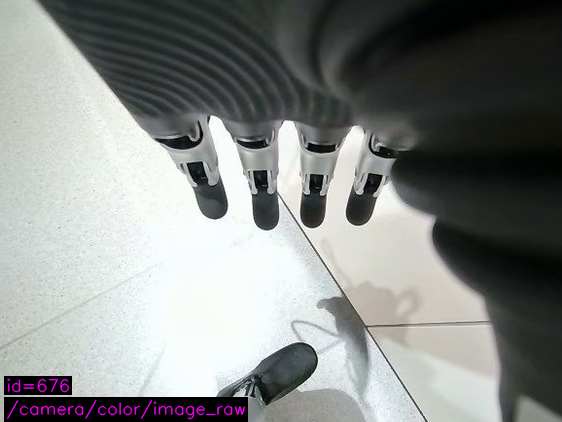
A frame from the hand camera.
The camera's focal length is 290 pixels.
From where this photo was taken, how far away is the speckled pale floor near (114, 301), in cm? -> 53.5 centimeters
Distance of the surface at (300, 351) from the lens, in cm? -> 48.7 centimeters
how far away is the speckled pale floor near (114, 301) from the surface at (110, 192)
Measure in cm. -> 21.0 centimeters
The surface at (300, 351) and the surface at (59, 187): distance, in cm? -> 55.0 centimeters
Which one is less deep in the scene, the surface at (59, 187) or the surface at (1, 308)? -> The surface at (1, 308)
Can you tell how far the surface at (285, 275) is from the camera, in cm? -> 54.6 centimeters
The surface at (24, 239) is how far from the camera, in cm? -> 57.4 centimeters
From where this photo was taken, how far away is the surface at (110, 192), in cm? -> 60.8 centimeters
